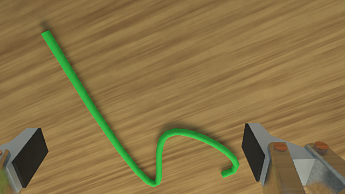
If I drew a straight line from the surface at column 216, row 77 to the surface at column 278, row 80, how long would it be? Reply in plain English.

The direct distance between the surface at column 216, row 77 and the surface at column 278, row 80 works out to 0.038 meters.

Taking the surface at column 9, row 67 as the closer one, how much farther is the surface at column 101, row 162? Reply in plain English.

The front-to-back separation from the surface at column 9, row 67 back to the surface at column 101, row 162 is 0.034 meters.

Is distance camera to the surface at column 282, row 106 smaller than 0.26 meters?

Yes.

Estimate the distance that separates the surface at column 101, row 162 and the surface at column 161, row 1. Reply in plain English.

The distance from the surface at column 101, row 162 to the surface at column 161, row 1 is 0.113 meters.

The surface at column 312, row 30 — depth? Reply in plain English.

The depth at the surface at column 312, row 30 is 0.131 meters.

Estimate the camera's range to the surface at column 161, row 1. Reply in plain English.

In this image, the depth of the surface at column 161, row 1 is roughly 0.120 meters.

